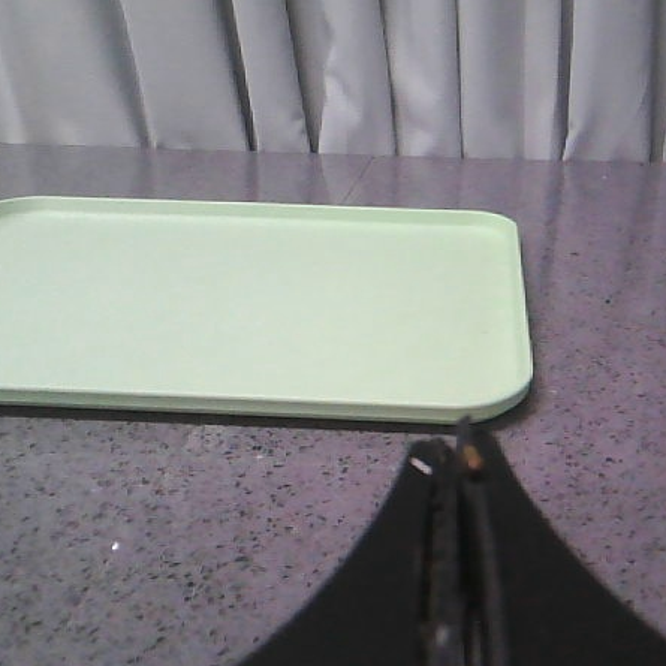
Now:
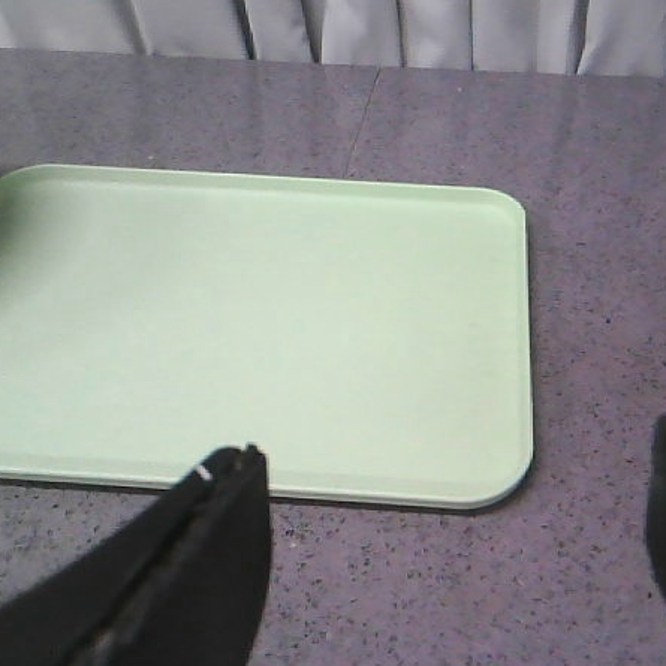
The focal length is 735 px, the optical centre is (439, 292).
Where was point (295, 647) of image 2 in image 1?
[253, 540]
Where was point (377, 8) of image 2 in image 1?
[373, 100]
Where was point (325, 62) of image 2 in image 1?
[322, 151]
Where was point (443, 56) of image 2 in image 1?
[434, 144]
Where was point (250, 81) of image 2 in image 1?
[249, 167]
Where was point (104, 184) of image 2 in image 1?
[93, 214]
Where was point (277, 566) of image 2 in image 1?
[239, 474]
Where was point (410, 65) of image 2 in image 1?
[403, 154]
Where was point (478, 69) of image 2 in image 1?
[467, 157]
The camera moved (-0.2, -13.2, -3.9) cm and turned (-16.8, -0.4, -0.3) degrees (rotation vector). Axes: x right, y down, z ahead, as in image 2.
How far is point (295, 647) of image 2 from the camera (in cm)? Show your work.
Match in image 1: (253, 540)
Lens distortion: small
Without the rotation = (253, 540) rotated by (16.8, 0.4, 0.3) degrees = (267, 315)
Shift in y = 315 − 647 = -332 px
Pixels from centre = 315 − 292 = 23 px
Depth = (focal length × move down − pixels from centre × move ahead) / shift = (735 × (-13.2) − 23 × (-3.9)) / (-332) = (-9702 − (-89.7)) / (-332) = -9612.3 / (-332) = 29.0 cm
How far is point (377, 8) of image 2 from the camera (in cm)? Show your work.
Match in image 1: (373, 100)
Lens distortion: small
Without the rotation = (373, 100) rotated by (16.8, 0.4, 0.3) degrees = (371, -158)
Shift in y = -158 − 8 = -166 px
Pixels from centre = -158 − 292 = -450 px
Depth = (focal length × move down − pixels from centre × move ahead) / shift = (735 × (-13.2) − (-450) × (-3.9)) / (-166) = (-9702 − 1755) / (-166) = -11457 / (-166) = 69.0 cm
